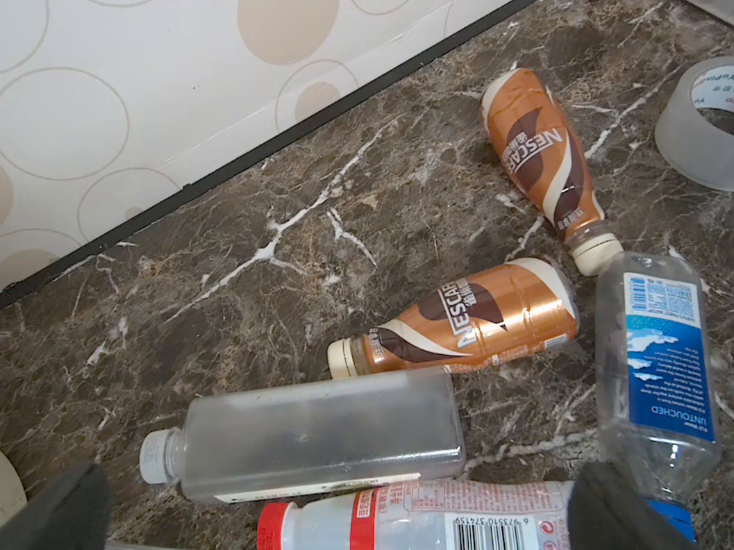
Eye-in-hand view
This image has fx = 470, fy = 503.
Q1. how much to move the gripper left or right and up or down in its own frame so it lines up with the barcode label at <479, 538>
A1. Shift 7.5 cm right and 15.7 cm down.

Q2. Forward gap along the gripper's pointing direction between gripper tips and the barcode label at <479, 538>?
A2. 8.5 cm ahead.

